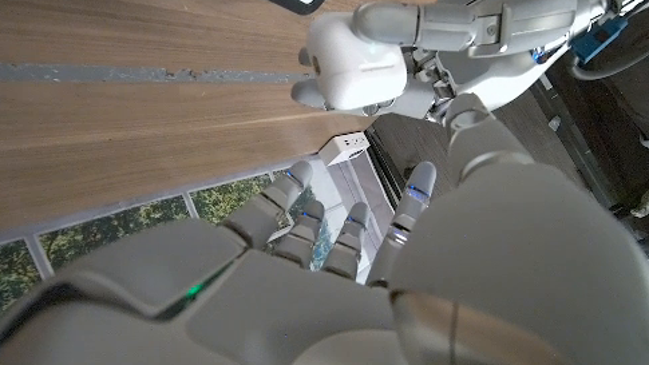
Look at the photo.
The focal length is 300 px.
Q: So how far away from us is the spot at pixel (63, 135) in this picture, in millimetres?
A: About 327 mm from the camera.
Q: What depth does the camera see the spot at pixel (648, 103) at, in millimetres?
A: The depth is 988 mm.
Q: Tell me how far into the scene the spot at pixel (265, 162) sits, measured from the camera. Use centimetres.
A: Estimated at 66.8 cm.
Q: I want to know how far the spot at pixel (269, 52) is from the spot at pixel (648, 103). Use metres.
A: Close to 1.399 m.
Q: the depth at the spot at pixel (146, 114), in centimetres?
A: That's 36.1 cm.
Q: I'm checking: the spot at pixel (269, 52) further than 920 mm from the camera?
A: No.
